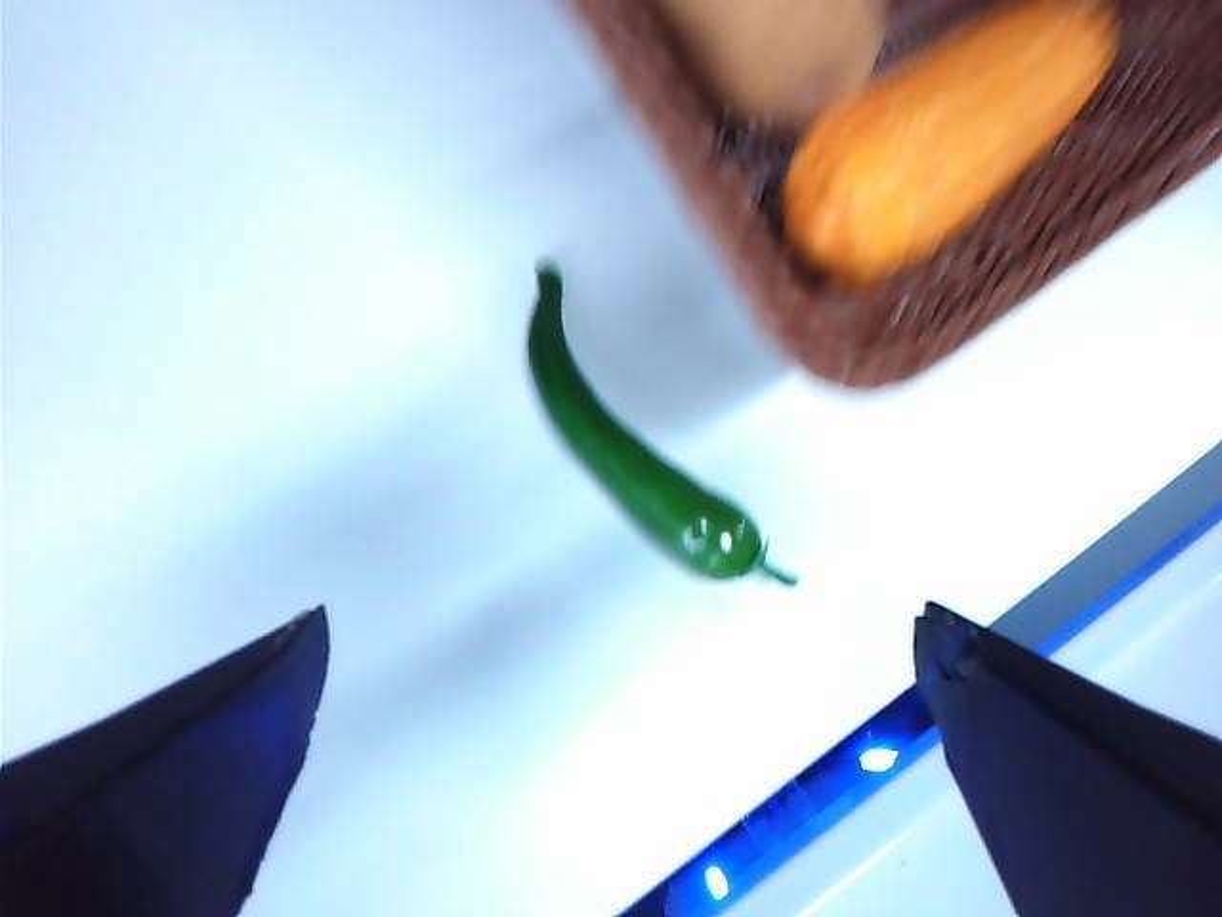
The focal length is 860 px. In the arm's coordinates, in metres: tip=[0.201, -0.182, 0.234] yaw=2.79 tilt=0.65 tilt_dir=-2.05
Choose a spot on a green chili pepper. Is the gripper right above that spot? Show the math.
Green chili pepper: at (629, 451)
Spot straight below the gripper: (577, 685)
Offset right in the picture ≈ 0.019 m
Offset up in the picture ≈ 0.086 m
Picture right, in the arm's axes = (cos(yaw), sin(yaw)) = (cos(2.79), sin(2.79)) = (-0.939, 0.344)
Picture up, in the arm's axes = (-sin(yaw), cos(yaw)) = (-0.344, -0.939)
Move = offset right × picture right + offset up × picture up = 0.019 × (-0.939, 0.344) + 0.086 × (-0.344, -0.939) = (-0.047, -0.074) m
Goal = tip + move = (0.201, -0.182) + (-0.047, -0.074) = (0.154, -0.256) m
Length of the move = √((-0.047)² + (-0.074)²) = 0.088 m
Lined up (within 0.02 m)? 0.088 ≥ 0.02, so no
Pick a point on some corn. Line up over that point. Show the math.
Corn: at (948, 136)
Spot straight below the gripper: (577, 685)
Offset right in the picture ≈ 0.107 m
Offset up in the picture ≈ 0.158 m
Picture right, in the arm's axes = (cos(yaw), sin(yaw)) = (cos(2.79), sin(2.79)) = (-0.939, 0.344)
Picture up, in the arm's axes = (-sin(yaw), cos(yaw)) = (-0.344, -0.939)
Move = offset right × picture right + offset up × picture up = 0.107 × (-0.939, 0.344) + 0.158 × (-0.344, -0.939) = (-0.155, -0.112) m
Goal = tip + move = (0.201, -0.182) + (-0.155, -0.112) = (0.046, -0.294) m
Length of the move = √((-0.155)² + (-0.112)²) = 0.191 m
Lined up before moving (within 0.02 m)? 0.191 ≥ 0.02, so no
